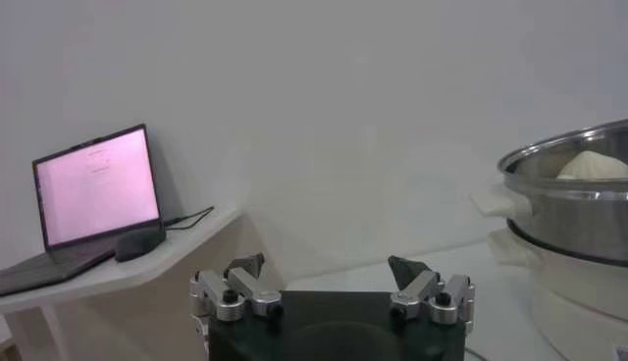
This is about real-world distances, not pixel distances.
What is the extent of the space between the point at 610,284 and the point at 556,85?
47.2cm

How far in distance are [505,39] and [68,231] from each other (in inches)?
42.22

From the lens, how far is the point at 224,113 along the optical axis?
73.8cm

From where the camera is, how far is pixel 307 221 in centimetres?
74.8

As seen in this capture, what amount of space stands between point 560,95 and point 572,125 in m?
0.06

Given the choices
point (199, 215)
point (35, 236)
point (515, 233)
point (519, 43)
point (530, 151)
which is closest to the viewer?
point (515, 233)

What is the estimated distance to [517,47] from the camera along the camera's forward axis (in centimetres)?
60.8

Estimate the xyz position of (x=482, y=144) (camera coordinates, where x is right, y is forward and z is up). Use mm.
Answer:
(338, 651, 75)

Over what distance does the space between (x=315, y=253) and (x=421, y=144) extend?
34.2 centimetres

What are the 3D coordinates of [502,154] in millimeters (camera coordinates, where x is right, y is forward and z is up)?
(378, 647, 55)

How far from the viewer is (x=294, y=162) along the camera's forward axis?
0.73m

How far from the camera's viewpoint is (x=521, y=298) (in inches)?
18.97

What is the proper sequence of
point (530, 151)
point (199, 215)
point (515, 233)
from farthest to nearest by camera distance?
point (199, 215)
point (530, 151)
point (515, 233)

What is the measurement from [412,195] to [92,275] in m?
0.60

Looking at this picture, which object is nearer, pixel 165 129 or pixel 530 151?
pixel 530 151

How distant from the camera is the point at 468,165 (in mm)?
662

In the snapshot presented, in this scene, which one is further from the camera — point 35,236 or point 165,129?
point 35,236

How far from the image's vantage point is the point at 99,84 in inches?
30.86

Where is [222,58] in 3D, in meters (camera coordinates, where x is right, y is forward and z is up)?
(-0.208, 0.716, 0.275)

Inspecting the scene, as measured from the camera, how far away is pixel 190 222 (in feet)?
2.36

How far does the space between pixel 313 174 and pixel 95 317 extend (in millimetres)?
768

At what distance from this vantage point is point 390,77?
0.66 metres

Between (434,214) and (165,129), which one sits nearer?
(434,214)
